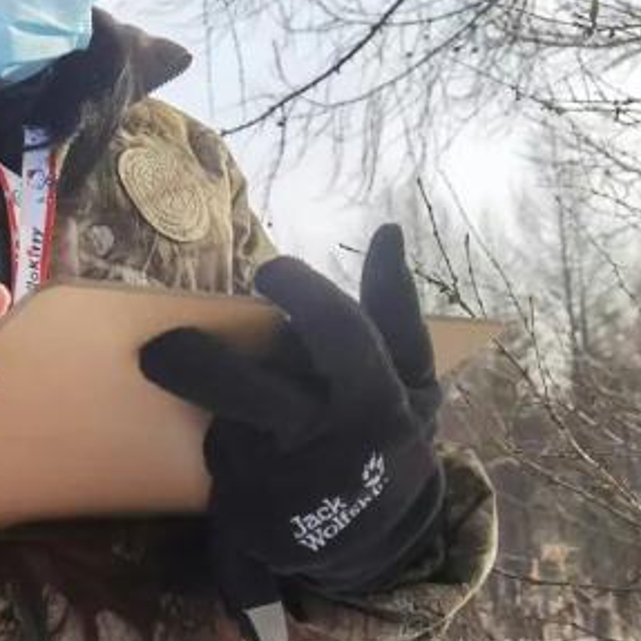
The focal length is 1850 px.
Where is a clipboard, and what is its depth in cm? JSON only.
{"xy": [61, 421], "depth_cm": 75.9}
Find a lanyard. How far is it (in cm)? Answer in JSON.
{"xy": [30, 211], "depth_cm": 94.5}
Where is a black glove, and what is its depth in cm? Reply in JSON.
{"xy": [316, 429], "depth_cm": 77.7}
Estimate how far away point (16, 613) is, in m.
0.828
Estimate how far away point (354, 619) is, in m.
0.925
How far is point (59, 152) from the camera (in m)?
0.971
